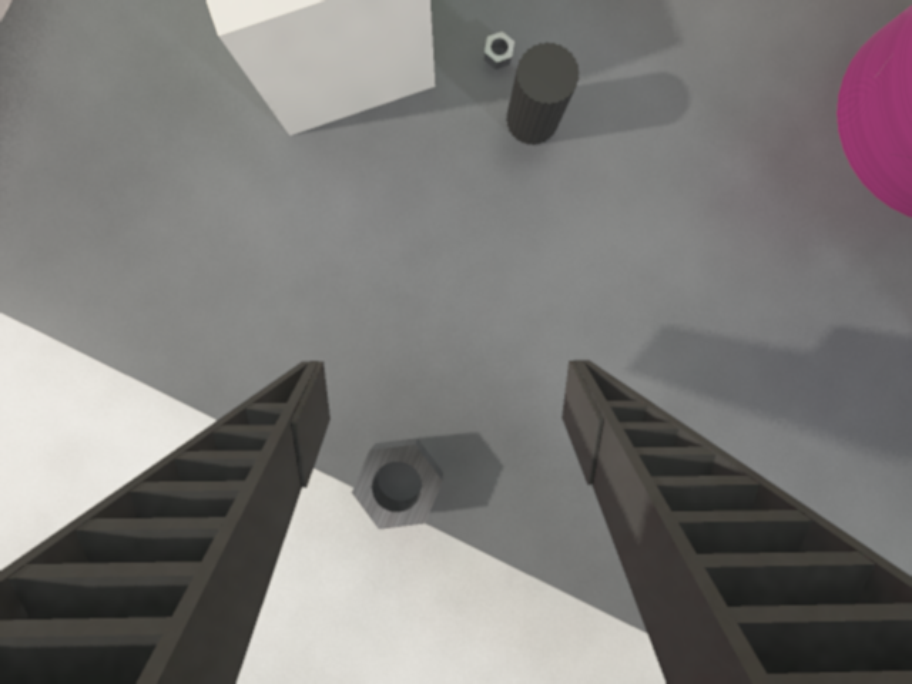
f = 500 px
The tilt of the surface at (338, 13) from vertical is 0°.
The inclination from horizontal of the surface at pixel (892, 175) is 90°.
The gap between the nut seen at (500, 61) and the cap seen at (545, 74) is 0.012m.
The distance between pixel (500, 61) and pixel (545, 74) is 0.033m.
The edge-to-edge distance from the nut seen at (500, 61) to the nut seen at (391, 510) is 0.135m.
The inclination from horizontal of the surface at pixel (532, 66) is 0°.
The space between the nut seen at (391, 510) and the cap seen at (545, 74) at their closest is 0.112m.
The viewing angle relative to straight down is 2°.
